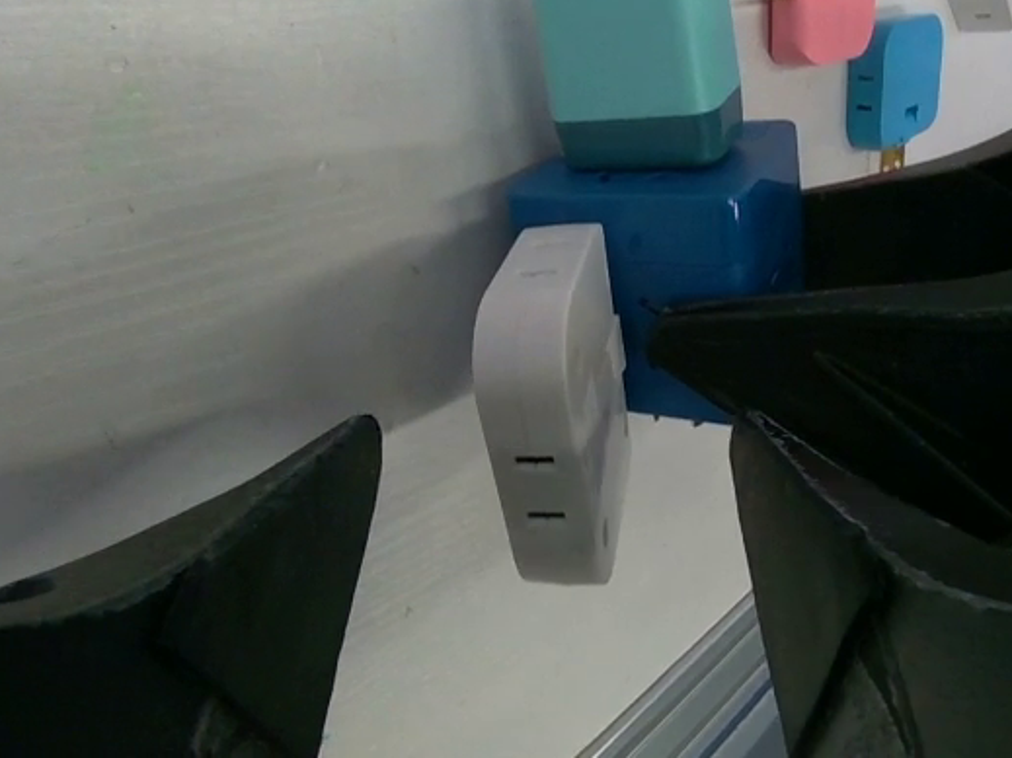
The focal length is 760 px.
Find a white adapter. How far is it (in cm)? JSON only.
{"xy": [550, 359], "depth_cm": 13.4}
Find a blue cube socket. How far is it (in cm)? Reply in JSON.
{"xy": [895, 76], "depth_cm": 32.6}
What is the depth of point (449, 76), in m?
0.183
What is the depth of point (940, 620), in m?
0.063
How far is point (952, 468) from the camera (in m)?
0.149
